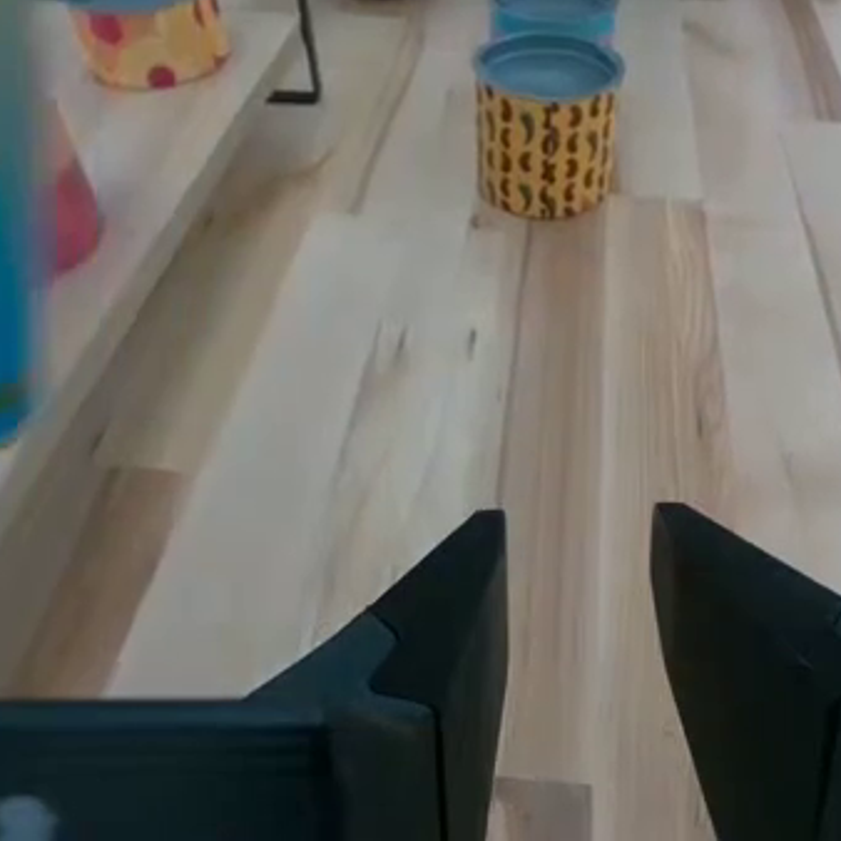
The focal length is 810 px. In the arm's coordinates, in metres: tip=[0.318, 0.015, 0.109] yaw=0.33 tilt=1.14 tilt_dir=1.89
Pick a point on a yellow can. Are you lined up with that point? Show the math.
Yellow can: pixel (548, 73)
Spot straight below the gripper: (537, 830)
Offset right in the picture ≈ 0.010 m
Offset up in the picture ≈ 0.276 m
Picture right, in the arm's axes = (cos(yaw), sin(yaw)) = (cos(0.33), sin(0.33)) = (0.946, 0.324)
Picture up, in the arm's axes = (-sin(yaw), cos(yaw)) = (-0.324, 0.946)
Move = offset right × picture right + offset up × picture up = 0.010 × (0.946, 0.324) + 0.276 × (-0.324, 0.946) = (-0.080, 0.264) m
New position = tip + move = (0.318, 0.015) + (-0.080, 0.264) = (0.238, 0.279) m
Distance to move = √((-0.080)² + 0.264²) = 0.276 m
Lined up (within 0.02 m)? 0.276 ≥ 0.02, so no
